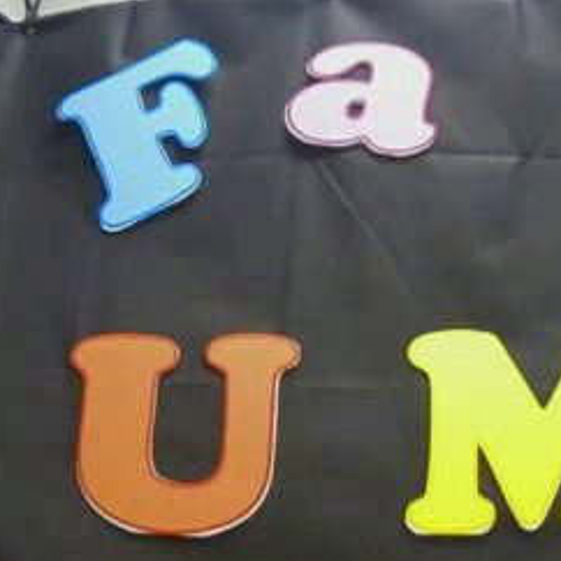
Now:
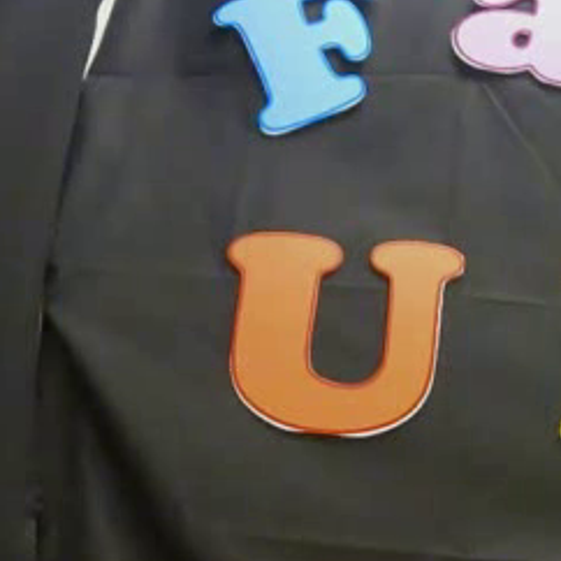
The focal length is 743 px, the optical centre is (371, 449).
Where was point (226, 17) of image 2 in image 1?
[68, 110]
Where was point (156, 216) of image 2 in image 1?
[6, 319]
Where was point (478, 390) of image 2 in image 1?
[320, 482]
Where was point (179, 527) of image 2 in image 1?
out of view
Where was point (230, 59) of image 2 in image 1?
[72, 153]
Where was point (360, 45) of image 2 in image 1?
[196, 130]
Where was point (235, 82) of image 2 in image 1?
[77, 177]
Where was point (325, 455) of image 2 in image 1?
[171, 555]
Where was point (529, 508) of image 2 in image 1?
out of view
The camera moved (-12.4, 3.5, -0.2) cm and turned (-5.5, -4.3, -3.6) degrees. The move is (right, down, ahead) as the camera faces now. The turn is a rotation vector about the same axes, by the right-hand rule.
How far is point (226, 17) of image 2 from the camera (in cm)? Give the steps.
Match in image 1: (68, 110)
Lens distortion: too large to triangulate
Depth by eye ≈ 91.1 cm
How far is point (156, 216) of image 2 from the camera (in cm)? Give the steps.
Match in image 1: (6, 319)
Lens distortion: too large to triangulate
Depth by eye ≈ 90.0 cm
